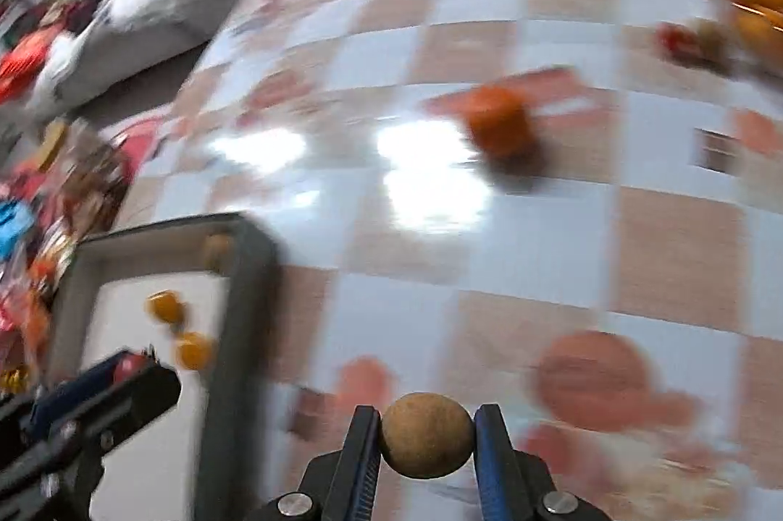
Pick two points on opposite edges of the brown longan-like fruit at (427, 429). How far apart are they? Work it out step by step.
Actual size ≈ 2.2 cm
Endpoints: (427, 393), (427, 479)
Apparent size = 479 − 393 = 86 px
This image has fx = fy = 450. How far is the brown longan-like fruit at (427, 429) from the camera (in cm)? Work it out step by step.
Depth = focal length × actual size / apparent size = 450 × 2.2 / 86 = 11.5 cm
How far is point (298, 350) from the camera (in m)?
0.222
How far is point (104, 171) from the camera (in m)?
0.637
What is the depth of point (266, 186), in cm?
26.6
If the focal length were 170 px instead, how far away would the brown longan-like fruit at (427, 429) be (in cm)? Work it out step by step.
Depth = focal length × actual size / apparent size = 170 × 2.2 / 86 = 4.3 cm
